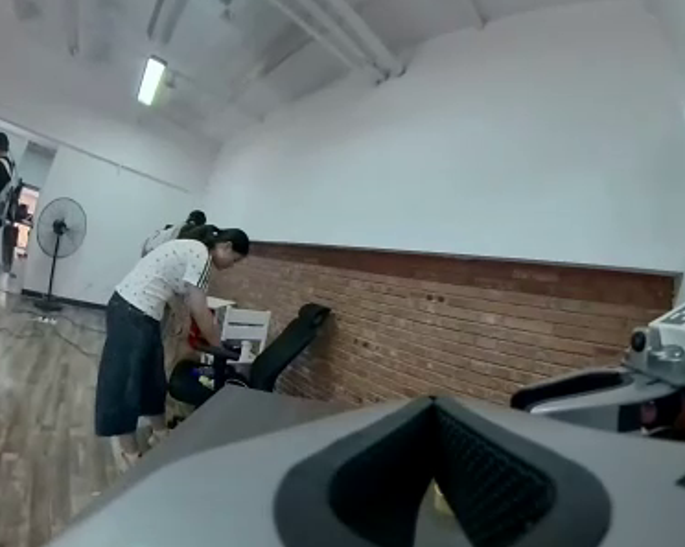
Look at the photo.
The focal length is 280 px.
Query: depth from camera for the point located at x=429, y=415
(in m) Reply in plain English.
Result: The distance from the camera to the point located at x=429, y=415 is 0.10 metres.
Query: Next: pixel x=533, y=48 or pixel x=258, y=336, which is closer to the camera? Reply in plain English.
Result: From the camera's viewpoint, the closer of pixel x=533, y=48 and pixel x=258, y=336 is pixel x=533, y=48.
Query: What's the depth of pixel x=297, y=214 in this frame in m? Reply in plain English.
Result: Seen from the camera, pixel x=297, y=214 lies at a depth of 2.36 metres.
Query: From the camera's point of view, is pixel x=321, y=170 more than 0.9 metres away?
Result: Yes.
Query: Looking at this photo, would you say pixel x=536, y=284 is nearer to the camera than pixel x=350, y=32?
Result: Yes.
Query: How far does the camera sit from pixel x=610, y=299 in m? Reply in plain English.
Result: Seen from the camera, pixel x=610, y=299 lies at a depth of 0.78 metres.
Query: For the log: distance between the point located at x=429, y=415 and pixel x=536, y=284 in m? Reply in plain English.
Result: The direct distance between the point located at x=429, y=415 and pixel x=536, y=284 works out to 1.25 metres.
